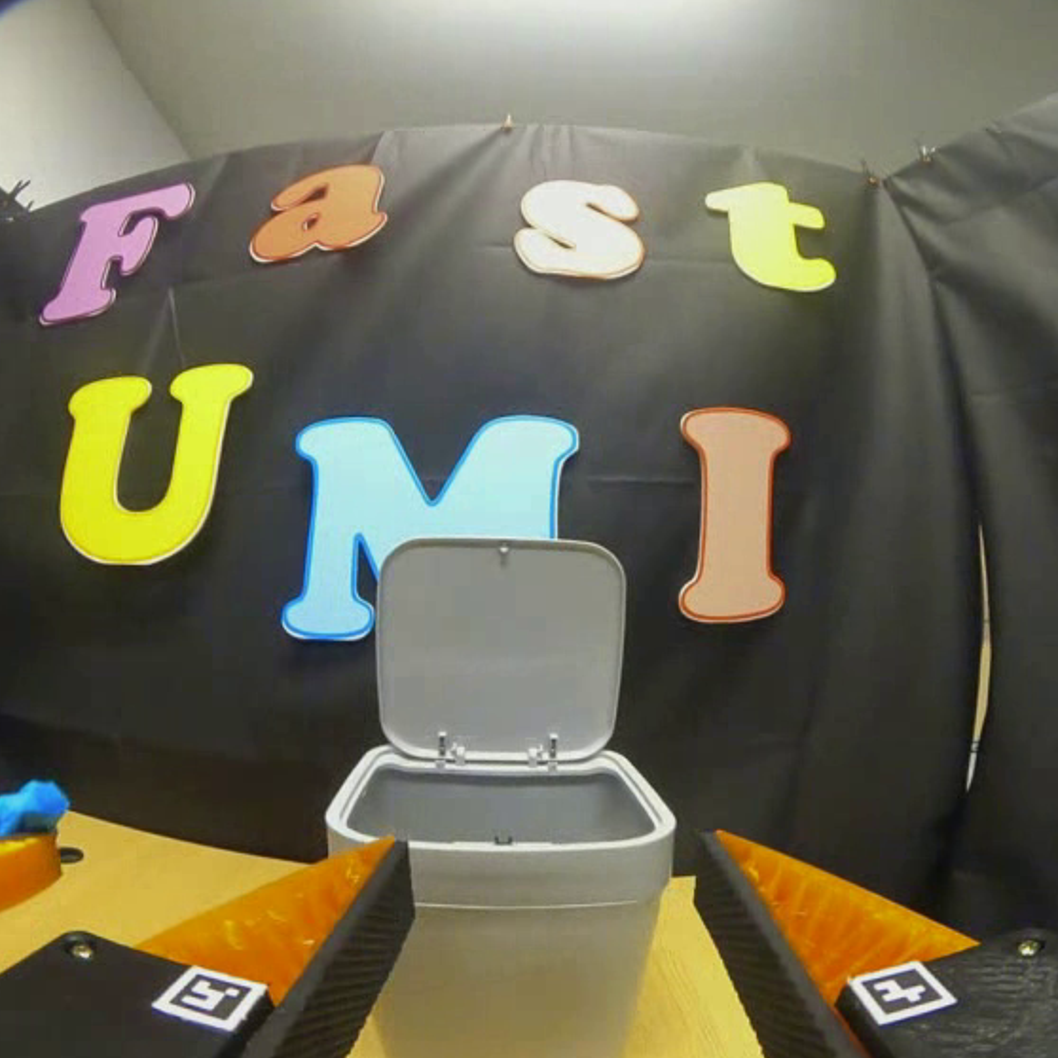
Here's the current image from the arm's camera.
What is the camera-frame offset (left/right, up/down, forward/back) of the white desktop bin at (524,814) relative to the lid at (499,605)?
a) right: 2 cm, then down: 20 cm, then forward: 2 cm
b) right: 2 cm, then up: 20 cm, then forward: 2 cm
a)
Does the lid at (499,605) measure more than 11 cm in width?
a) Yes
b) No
a)
